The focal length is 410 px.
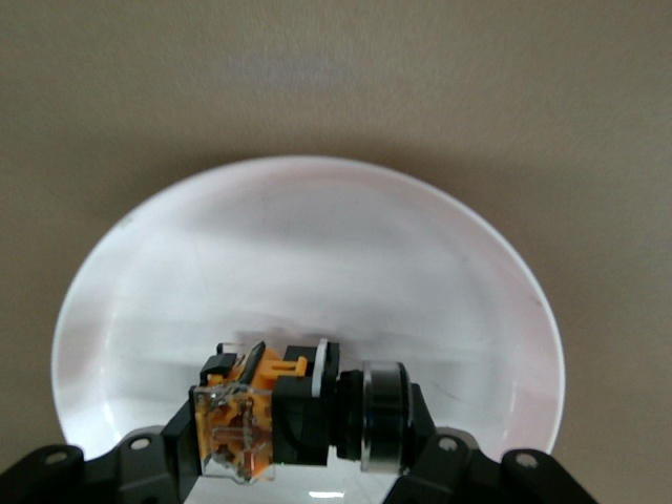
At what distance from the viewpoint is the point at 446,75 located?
131mm

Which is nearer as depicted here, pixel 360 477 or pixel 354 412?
pixel 354 412

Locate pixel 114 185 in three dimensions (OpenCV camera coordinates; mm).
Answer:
(-79, -24, 142)

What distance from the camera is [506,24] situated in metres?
0.13

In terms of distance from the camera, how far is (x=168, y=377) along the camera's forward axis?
161 millimetres

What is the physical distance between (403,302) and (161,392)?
104mm

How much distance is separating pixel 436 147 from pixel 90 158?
119 mm

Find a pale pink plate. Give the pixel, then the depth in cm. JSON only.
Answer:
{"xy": [315, 263], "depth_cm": 14.7}

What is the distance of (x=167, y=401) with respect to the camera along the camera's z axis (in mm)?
164

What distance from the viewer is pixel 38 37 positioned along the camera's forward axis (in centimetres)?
12.8

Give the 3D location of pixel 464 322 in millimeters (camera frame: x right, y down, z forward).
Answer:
(47, 26, 153)

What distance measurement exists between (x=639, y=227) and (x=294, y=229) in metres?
0.12

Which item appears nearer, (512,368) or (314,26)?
(314,26)

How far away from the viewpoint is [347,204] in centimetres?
13.8

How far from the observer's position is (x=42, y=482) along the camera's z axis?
9.6 centimetres

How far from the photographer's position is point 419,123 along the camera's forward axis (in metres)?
0.14

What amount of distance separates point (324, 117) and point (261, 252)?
52 millimetres

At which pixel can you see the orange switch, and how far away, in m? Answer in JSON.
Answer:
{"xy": [275, 411], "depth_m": 0.125}

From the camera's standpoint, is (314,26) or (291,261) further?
(291,261)
